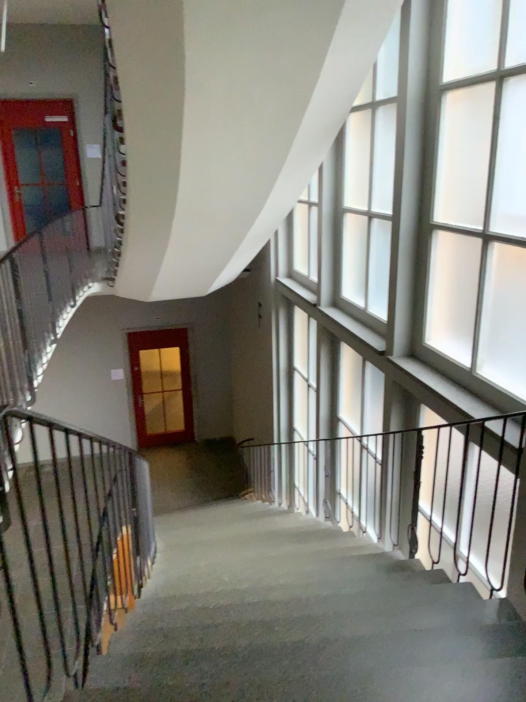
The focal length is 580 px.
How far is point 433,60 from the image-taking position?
145 inches

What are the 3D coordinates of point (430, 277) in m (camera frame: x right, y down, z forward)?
(1.18, -0.46, 4.08)

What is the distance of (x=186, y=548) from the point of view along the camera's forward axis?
436cm

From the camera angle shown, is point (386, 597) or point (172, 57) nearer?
point (386, 597)

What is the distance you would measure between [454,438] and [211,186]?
107 inches

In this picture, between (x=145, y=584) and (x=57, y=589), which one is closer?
(x=57, y=589)

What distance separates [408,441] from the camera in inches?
145

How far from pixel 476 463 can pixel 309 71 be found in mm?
2328

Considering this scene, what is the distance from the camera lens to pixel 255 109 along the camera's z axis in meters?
3.61

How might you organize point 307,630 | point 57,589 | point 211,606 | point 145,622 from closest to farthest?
1. point 57,589
2. point 307,630
3. point 145,622
4. point 211,606

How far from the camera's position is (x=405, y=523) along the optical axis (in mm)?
3564

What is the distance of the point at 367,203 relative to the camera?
4.22 metres

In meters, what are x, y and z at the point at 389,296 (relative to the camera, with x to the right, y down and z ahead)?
(0.91, -0.34, 4.17)

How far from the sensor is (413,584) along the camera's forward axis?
9.44 ft

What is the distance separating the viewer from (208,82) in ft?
10.9

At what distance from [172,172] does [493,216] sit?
2.24 metres

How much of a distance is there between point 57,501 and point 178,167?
2.92m

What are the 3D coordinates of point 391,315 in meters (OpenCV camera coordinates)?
(0.93, -0.20, 4.20)

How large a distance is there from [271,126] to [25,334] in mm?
2100

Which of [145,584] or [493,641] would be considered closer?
[493,641]

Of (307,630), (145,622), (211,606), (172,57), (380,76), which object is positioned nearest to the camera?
(307,630)

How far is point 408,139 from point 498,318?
140 centimetres

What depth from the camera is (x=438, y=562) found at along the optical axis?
9.86ft
